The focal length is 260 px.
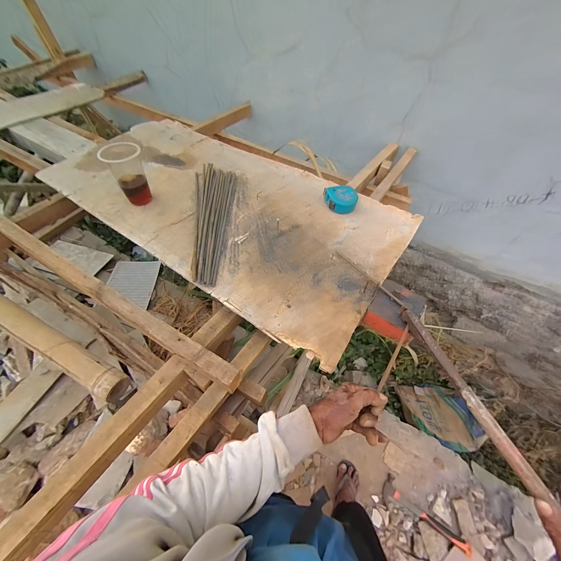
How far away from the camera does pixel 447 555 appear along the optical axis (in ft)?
3.175

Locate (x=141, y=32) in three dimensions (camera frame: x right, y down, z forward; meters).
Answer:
(-0.772, -1.381, 1.424)

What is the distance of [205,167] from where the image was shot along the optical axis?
78.9 centimetres

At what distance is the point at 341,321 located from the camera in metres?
0.502

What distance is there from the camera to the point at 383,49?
0.945 metres

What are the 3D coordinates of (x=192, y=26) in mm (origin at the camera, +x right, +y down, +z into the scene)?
(-441, -1271, 1277)

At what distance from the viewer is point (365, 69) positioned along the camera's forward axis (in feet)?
3.347

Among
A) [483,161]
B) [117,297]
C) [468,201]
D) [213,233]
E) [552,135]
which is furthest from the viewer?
[468,201]

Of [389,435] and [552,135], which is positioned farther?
[389,435]

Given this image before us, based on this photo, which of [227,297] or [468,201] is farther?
[468,201]

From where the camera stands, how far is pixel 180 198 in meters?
0.702

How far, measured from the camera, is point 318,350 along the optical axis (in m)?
0.465

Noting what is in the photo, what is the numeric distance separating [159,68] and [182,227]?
1.576 m

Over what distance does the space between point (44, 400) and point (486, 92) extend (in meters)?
1.998

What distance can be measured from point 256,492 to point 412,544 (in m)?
1.130

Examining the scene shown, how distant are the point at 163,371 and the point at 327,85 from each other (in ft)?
4.221

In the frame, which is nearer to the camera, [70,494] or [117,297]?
[70,494]

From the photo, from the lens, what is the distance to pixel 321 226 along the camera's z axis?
661mm

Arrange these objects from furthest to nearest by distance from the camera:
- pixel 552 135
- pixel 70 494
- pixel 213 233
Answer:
pixel 552 135 > pixel 213 233 > pixel 70 494

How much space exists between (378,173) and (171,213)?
789 mm

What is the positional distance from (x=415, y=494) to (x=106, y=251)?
238.2cm

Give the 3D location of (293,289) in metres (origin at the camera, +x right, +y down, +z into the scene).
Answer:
(0.027, 0.019, 0.547)

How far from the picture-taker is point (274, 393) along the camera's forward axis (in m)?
1.208
